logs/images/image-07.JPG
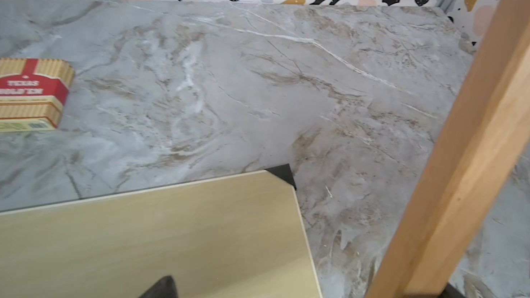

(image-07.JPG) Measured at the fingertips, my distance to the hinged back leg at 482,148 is 3.0 inches.
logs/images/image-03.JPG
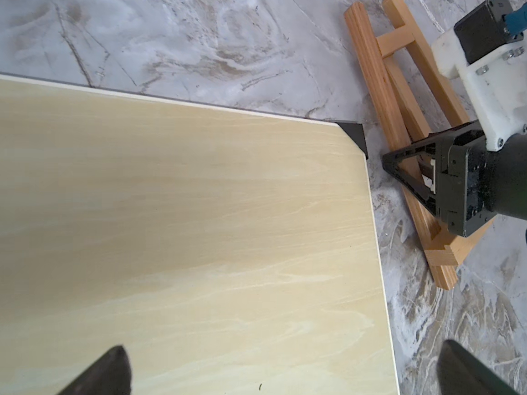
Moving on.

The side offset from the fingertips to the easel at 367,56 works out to 3.1 inches right.
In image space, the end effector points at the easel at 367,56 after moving up.
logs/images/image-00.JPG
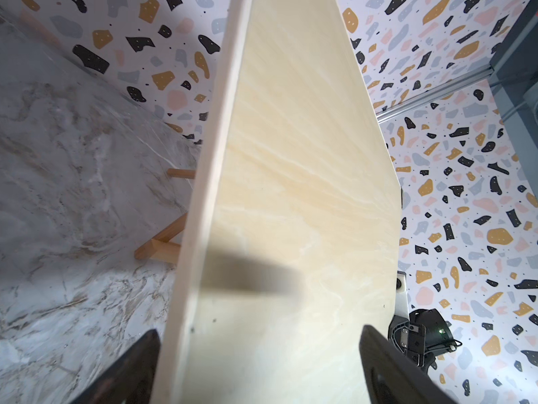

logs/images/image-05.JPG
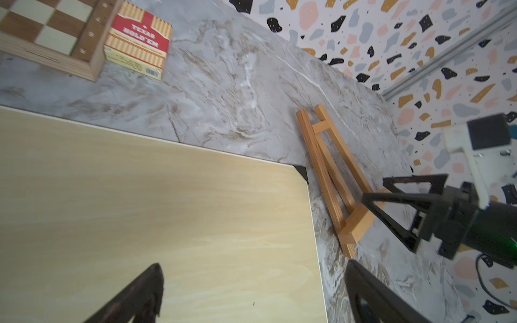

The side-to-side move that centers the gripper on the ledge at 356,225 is 7.1 inches right.
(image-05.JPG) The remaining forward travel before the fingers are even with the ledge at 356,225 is 7.1 inches.
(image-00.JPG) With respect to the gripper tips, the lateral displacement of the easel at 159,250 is 6.6 inches left.
